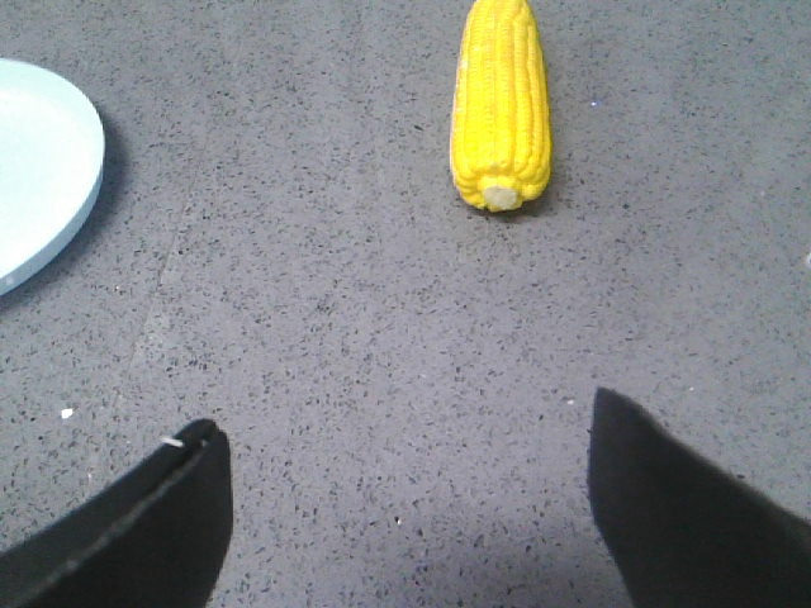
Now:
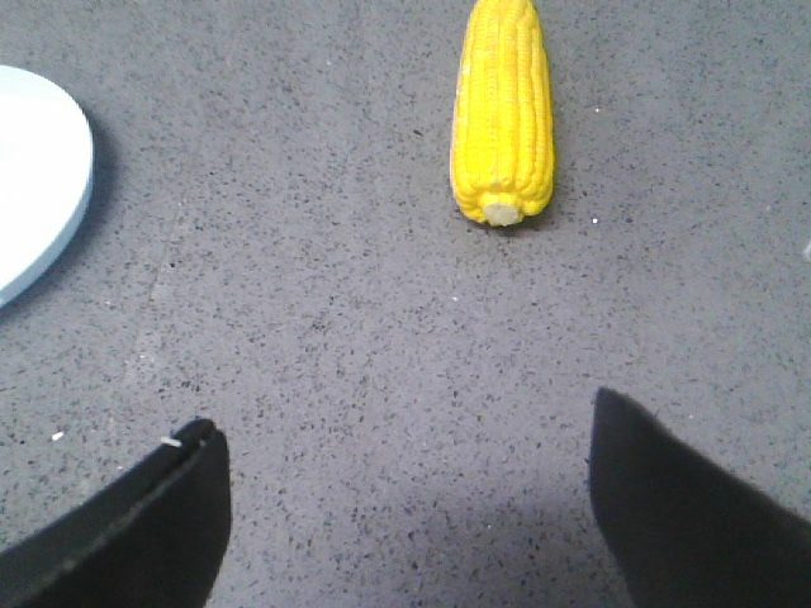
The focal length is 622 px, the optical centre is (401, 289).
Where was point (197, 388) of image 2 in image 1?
[204, 366]
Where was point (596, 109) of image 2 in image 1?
[591, 104]
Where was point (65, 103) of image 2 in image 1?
[79, 101]
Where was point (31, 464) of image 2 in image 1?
[41, 439]
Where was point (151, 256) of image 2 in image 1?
[160, 244]
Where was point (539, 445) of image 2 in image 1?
[541, 417]
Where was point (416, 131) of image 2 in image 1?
[416, 126]
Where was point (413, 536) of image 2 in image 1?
[418, 504]
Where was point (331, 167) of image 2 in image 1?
[334, 160]
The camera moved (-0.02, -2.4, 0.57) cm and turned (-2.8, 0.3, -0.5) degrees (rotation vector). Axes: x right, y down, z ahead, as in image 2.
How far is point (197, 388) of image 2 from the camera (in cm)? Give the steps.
In image 1: (204, 366)
Lens distortion: small
Without the rotation = (204, 366) rotated by (2.8, -0.3, 0.5) degrees = (201, 334)
Parallax in y = 334 - 388 = -54 px
Pixels from centre = 334 - 289 = 45 px
Depth = (focal length * move down - pixels from centre * move ahead) / parallax = (622 * (-2.4) - 45 * 0.57) / (-54) = (-1492.8 - 25.65) / (-54) = -1518.45 / (-54) = 28.1 cm
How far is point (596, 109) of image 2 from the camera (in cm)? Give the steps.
In image 1: (591, 104)
Lens distortion: small
Without the rotation = (591, 104) rotated by (2.8, -0.3, 0.5) degrees = (592, 72)
Parallax in y = 72 - 109 = -37 px
Pixels from centre = 72 - 289 = -217 px
Depth = (focal length * move down - pixels from centre * move ahead) / parallax = (622 * (-2.4) - (-217) * 0.57) / (-37) = (-1492.8 - (-123.69)) / (-37) = -1369.11 / (-37) = 37.0 cm
